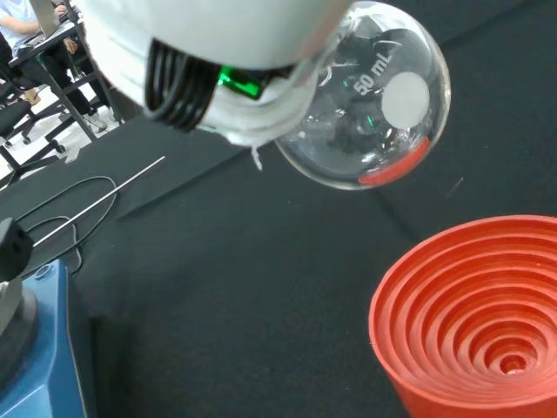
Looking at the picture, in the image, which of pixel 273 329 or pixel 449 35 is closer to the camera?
pixel 273 329

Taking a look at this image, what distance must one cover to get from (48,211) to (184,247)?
28.9 centimetres

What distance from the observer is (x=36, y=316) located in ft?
1.063

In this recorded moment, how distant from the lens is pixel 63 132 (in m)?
2.856

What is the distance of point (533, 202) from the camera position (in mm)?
308

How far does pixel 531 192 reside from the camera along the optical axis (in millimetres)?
315

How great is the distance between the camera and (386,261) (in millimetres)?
319

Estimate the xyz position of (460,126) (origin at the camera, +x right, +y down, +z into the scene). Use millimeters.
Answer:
(135, -63, 403)

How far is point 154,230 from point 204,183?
0.225 ft

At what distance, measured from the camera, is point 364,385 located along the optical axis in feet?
0.846

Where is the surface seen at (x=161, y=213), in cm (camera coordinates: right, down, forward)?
(-11.4, 0.4, 50.8)

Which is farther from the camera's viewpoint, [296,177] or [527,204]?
[296,177]

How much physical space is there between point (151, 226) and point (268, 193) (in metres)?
0.122

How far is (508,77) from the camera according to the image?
0.429 meters

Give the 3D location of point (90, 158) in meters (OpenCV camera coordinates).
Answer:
(-0.265, -0.071, 0.743)

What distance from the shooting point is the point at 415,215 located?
34.3cm

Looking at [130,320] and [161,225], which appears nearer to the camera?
[130,320]

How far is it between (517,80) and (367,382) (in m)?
0.285

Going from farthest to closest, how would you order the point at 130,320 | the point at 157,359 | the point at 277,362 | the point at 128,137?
the point at 128,137 → the point at 130,320 → the point at 157,359 → the point at 277,362

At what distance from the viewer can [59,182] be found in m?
0.717

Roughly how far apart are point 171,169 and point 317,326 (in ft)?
1.091

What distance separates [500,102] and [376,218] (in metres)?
0.143

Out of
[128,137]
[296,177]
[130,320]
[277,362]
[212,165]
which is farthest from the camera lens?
[128,137]
